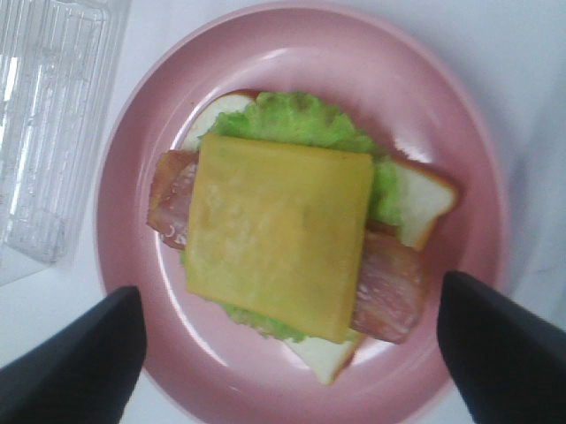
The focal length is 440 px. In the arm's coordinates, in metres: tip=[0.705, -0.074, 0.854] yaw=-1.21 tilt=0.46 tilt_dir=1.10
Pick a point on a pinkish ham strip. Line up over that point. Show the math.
Pinkish ham strip: at (392, 287)
Where the gripper would land: (333, 264)
Error right in the picture ≈ 0.025 m
Error up in the picture ≈ -0.007 m
Picture right, in the arm's axes = (cos(yaw), sin(yaw)) = (cos(-1.21), sin(-1.21)) = (0.353, -0.936)
Picture up, in the arm's axes = (-sin(yaw), cos(yaw)) = (0.936, 0.353)
Move = error right × picture right + error up × picture up = 0.025 × (0.353, -0.936) + (-0.007) × (0.936, 0.353) = (0.002, -0.026) m
Goal = tip + move = (0.705, -0.074) + (0.002, -0.026) = (0.707, -0.100) m
Length of the move = √(0.002² + (-0.026)²) = 0.026 m
Lined up to begin with (within 0.02 m)? 0.026 ≥ 0.02, so no
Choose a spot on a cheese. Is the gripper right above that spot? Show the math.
Cheese: at (278, 214)
Where the gripper would land: (333, 264)
Error right in the picture ≈ -0.025 m
Error up in the picture ≈ 0.020 m
Picture right, in the arm's axes = (cos(yaw), sin(yaw)) = (cos(-1.21), sin(-1.21)) = (0.353, -0.936)
Picture up, in the arm's axes = (-sin(yaw), cos(yaw)) = (0.936, 0.353)
Move = error right × picture right + error up × picture up = -0.025 × (0.353, -0.936) + 0.020 × (0.936, 0.353) = (0.010, 0.030) m
Goal = tip + move = (0.705, -0.074) + (0.010, 0.030) = (0.715, -0.044) m
Length of the move = √(0.010² + 0.030²) = 0.032 m
Lined up (within 0.02 m)? 0.032 ≥ 0.02, so no
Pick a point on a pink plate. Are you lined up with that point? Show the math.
Pink plate: at (226, 374)
Where the gripper would land: (333, 264)
Error right in the picture ≈ -0.063 m
Error up in the picture ≈ -0.069 m
Picture right, in the arm's axes = (cos(yaw), sin(yaw)) = (cos(-1.21), sin(-1.21)) = (0.353, -0.936)
Picture up, in the arm's axes = (-sin(yaw), cos(yaw)) = (0.936, 0.353)
Move = error right × picture right + error up × picture up = -0.063 × (0.353, -0.936) + (-0.069) × (0.936, 0.353) = (-0.087, 0.035) m
Goal = tip + move = (0.705, -0.074) + (-0.087, 0.035) = (0.618, -0.039) m
Length of the move = √((-0.087)² + 0.035²) = 0.094 m
Lined up (within 0.02 m)? 0.094 ≥ 0.02, so no
